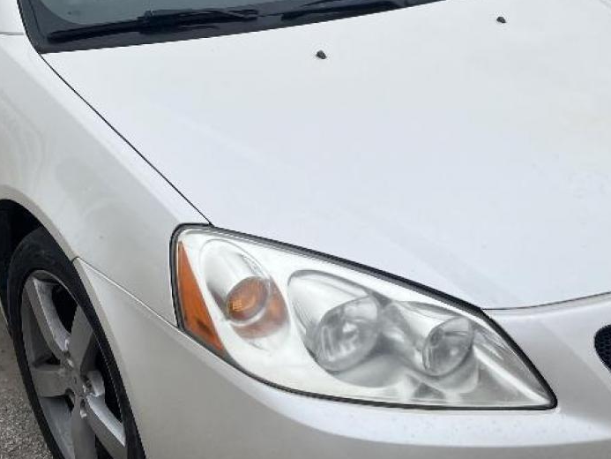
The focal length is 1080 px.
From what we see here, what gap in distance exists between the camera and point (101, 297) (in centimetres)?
218

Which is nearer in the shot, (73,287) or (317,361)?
(317,361)

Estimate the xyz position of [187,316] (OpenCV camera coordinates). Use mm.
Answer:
(-218, 160, 1997)

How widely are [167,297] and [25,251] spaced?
65 cm

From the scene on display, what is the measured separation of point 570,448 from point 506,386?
5.8 inches

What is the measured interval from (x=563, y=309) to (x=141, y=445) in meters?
0.89

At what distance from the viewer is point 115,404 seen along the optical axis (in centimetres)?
239

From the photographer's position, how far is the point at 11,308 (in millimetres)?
2720

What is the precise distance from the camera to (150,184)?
212 cm

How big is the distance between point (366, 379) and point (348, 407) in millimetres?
62

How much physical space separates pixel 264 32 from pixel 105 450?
110 cm

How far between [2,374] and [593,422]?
6.38 ft

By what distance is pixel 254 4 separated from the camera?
9.39ft

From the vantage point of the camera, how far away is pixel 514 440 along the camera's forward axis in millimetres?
1842

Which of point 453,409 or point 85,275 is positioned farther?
point 85,275

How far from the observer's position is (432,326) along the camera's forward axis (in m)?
1.89

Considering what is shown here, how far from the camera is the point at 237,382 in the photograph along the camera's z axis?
1.91 meters

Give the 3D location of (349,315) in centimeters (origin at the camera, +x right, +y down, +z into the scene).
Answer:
(8, 15, 192)

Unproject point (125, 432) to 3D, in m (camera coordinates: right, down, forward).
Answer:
(-0.37, 0.42, 2.27)

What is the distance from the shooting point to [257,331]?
194cm
